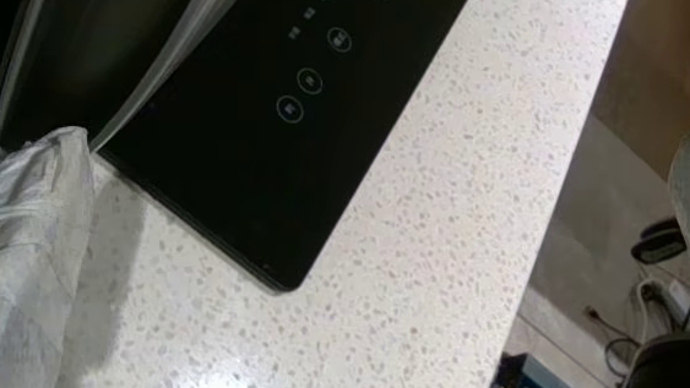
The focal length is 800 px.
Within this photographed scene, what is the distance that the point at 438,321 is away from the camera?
35.0 centimetres

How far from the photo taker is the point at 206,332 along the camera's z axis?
0.953 ft

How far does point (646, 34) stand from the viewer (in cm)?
201.9

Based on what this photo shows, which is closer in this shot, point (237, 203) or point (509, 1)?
point (237, 203)

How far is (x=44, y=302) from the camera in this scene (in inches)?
3.77

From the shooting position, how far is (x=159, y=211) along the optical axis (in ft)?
0.963

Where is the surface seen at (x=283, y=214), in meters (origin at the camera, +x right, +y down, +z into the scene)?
(-0.024, 0.008, 0.315)

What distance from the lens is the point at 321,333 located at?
31.6 centimetres

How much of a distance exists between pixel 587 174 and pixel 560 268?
25.2 cm

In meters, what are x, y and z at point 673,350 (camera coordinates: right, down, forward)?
(0.250, 0.119, 0.617)

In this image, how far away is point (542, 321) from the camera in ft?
5.004

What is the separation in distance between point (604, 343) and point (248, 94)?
1.429 meters

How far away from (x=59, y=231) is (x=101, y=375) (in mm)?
179

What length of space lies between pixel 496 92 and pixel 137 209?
20.7 centimetres

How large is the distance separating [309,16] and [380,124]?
0.057 m

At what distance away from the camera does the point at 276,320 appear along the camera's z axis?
308mm

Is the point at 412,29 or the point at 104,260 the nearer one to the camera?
the point at 104,260

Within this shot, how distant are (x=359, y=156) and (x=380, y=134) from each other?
0.017 meters

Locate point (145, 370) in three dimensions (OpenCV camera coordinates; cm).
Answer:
(-6.9, 6.1, 27.4)

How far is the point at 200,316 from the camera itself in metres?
0.291
